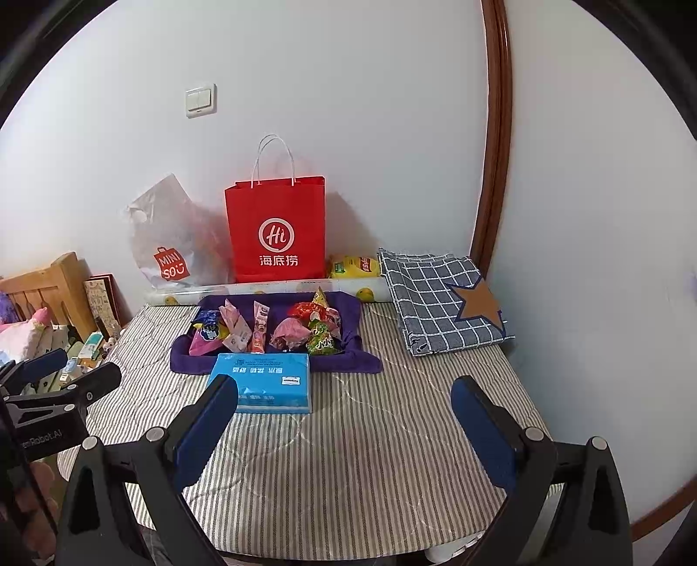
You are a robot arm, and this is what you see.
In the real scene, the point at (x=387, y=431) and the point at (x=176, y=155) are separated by 818 mm, point to point.
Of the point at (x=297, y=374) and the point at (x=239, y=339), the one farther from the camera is the point at (x=239, y=339).
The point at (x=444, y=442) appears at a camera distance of 345 mm.
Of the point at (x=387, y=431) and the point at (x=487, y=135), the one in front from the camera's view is the point at (x=387, y=431).
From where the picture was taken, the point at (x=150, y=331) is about 522 mm away.
